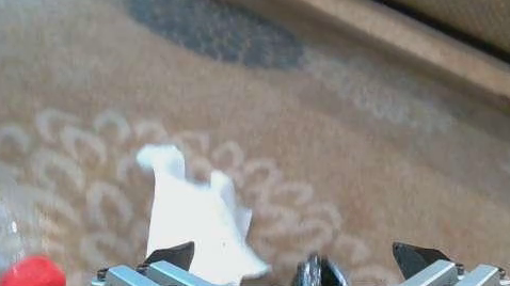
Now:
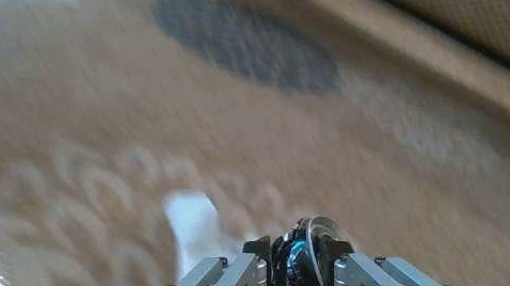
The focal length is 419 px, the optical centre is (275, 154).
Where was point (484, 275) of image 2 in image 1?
[429, 212]
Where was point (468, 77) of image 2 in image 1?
[434, 55]
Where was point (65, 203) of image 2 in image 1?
[46, 153]
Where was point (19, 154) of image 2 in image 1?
[4, 117]
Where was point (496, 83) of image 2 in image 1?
[462, 61]
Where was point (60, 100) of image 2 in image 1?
[39, 76]
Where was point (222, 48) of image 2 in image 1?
[190, 33]
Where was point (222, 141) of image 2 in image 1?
[188, 107]
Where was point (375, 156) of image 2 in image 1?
[333, 119]
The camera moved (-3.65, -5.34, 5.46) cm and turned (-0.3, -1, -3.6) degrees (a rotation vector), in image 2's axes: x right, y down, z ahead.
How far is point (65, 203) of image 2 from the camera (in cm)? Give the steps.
Match in image 1: (46, 153)
Lens distortion: small
Corrected for the turn = (46, 153) rotated by (0.3, 1, 3.6) degrees = (56, 137)
Parallax in y = 137 - 203 = -66 px
Pixels from centre = 137 - 154 = -17 px
Depth = (focal length · move down - pixels from centre · move ahead) / parallax = (419 · (-5.34) - (-17) · 5.46) / (-66) = (-2237.46 - (-92.82)) / (-66) = -2144.64 / (-66) = 32.5 cm
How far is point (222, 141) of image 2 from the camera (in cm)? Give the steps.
Match in image 1: (188, 107)
Lens distortion: small
Corrected for the turn = (188, 107) rotated by (0.3, 1, 3.6) degrees = (199, 100)
Parallax in y = 100 - 141 = -41 px
Pixels from centre = 100 - 154 = -54 px
Depth = (focal length · move down - pixels from centre · move ahead) / parallax = (419 · (-5.34) - (-54) · 5.46) / (-41) = (-2237.46 - (-294.84)) / (-41) = -1942.62 / (-41) = 47.4 cm
